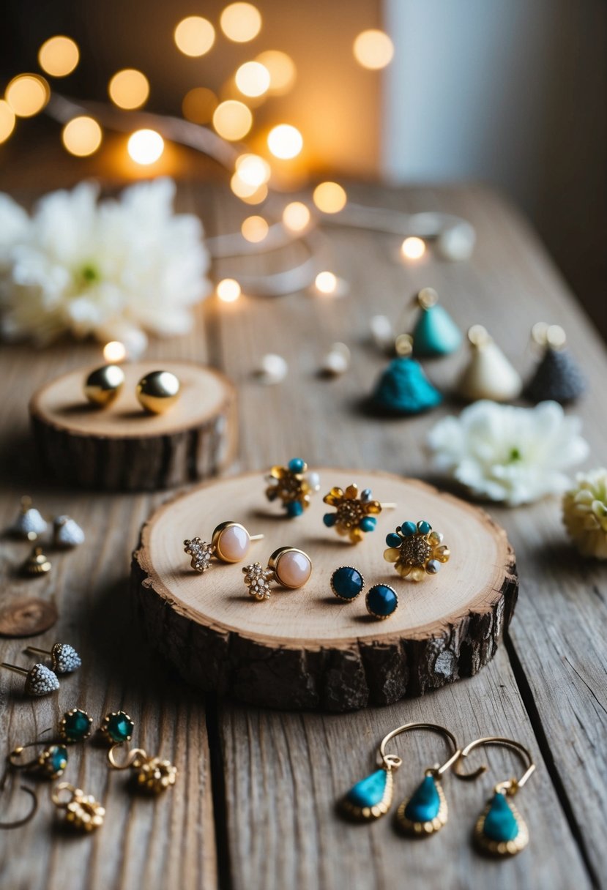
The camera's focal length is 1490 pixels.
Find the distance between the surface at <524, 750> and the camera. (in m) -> 0.392 m
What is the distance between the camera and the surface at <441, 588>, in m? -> 0.418 m
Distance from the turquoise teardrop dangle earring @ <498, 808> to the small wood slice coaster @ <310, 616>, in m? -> 0.074 m
